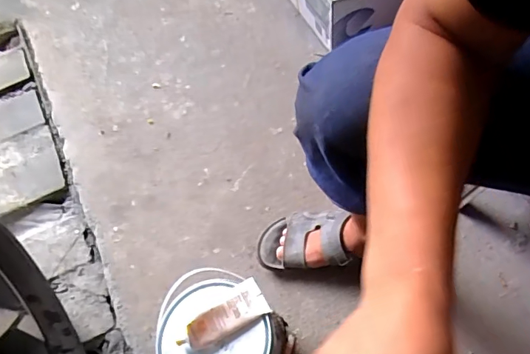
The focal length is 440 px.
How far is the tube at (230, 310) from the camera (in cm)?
59.1
